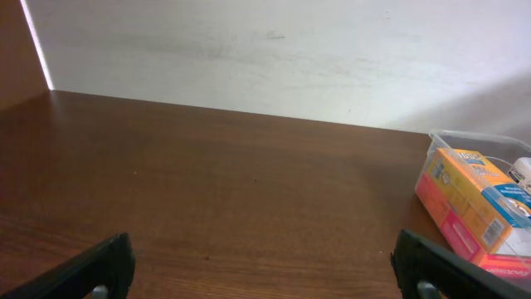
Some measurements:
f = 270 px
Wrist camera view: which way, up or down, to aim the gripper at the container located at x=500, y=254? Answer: down
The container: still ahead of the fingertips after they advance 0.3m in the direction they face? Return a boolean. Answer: false
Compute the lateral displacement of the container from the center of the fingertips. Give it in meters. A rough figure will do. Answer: right 0.24m
